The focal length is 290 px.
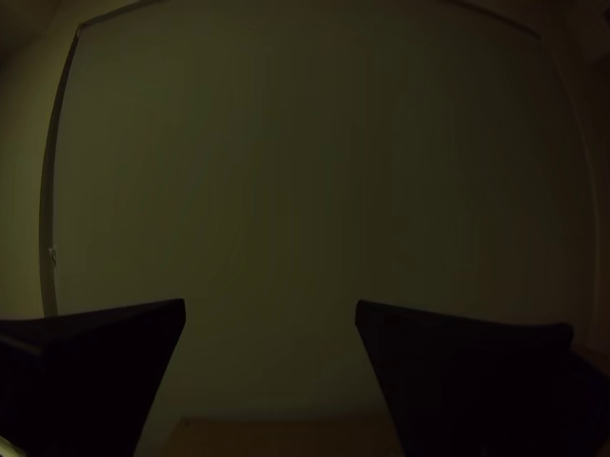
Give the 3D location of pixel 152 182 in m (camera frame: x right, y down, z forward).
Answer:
(-0.348, -0.108, 0.603)

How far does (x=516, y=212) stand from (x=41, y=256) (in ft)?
4.37

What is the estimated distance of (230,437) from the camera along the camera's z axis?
18.82 inches

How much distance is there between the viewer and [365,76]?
25.44 inches

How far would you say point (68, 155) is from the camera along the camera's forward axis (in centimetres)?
59.1

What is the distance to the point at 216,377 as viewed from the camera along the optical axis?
58.4 centimetres

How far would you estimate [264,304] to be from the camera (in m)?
0.60

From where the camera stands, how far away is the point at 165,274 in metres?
0.59

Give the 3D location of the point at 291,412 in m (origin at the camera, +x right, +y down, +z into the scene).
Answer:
(-0.021, 0.431, 0.588)

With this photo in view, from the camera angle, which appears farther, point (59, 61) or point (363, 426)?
point (59, 61)

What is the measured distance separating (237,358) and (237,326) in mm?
77

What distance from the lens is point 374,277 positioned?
622 mm

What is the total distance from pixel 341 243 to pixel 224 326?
0.31 m

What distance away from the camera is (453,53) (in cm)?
67.3

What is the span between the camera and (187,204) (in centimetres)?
60.6

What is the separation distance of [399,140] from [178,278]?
0.59 meters

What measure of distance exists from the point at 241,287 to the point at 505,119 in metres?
0.86

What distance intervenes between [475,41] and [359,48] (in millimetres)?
446

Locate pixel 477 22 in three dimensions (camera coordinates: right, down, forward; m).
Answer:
(0.632, -0.712, 0.694)

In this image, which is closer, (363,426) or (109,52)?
(363,426)
